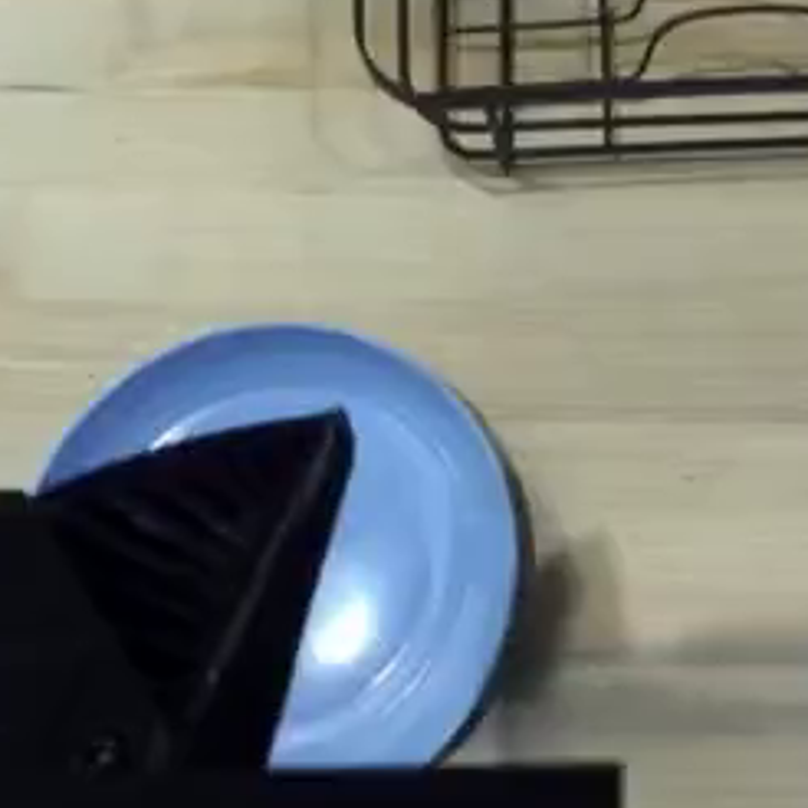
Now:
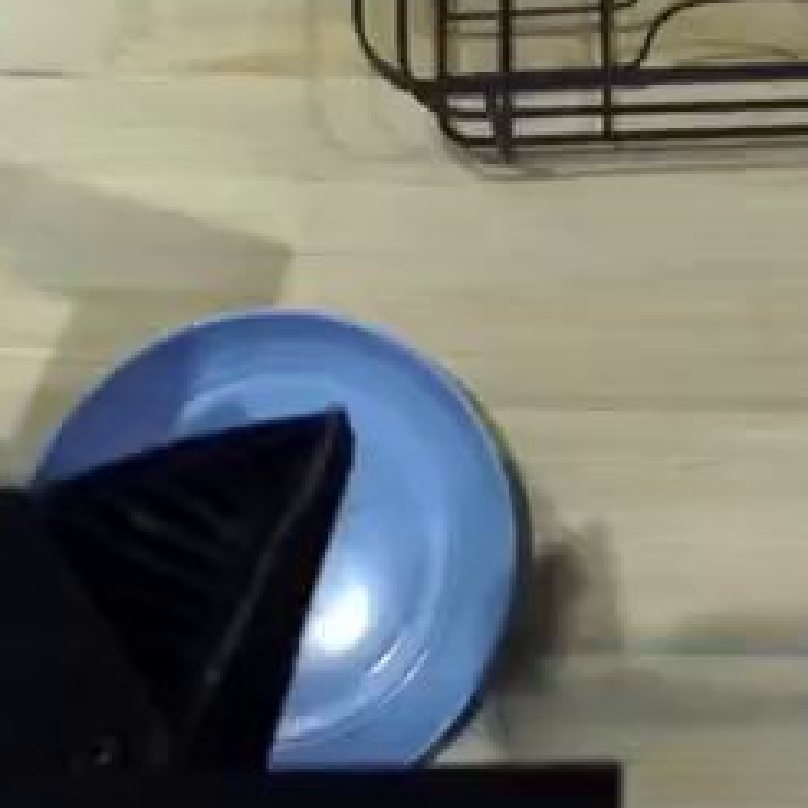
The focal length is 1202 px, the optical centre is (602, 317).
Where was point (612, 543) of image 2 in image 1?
[614, 554]
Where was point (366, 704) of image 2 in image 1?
[366, 715]
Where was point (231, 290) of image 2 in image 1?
[232, 303]
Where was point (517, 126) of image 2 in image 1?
[518, 139]
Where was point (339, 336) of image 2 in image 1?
[341, 347]
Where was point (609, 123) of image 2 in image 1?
[609, 135]
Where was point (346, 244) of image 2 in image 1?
[348, 257]
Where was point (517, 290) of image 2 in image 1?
[518, 302]
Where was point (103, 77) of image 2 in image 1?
[106, 91]
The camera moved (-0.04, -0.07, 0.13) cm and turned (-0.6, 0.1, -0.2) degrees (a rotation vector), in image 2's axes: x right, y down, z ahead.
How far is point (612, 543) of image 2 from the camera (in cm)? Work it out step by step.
In image 1: (614, 554)
Lens distortion: small
Without the rotation = (614, 554) rotated by (0.6, -0.1, 0.2) degrees = (611, 541)
Parallax in y = 541 - 543 = -2 px, too small to triangulate
Estimated depth ≈ 44.4 cm
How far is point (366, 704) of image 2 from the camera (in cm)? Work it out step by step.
In image 1: (366, 715)
Lens distortion: small
Without the rotation = (366, 715) rotated by (0.6, -0.1, 0.2) degrees = (363, 700)
Parallax in y = 700 - 704 = -4 px, too small to triangulate
Estimated depth ≈ 42.4 cm
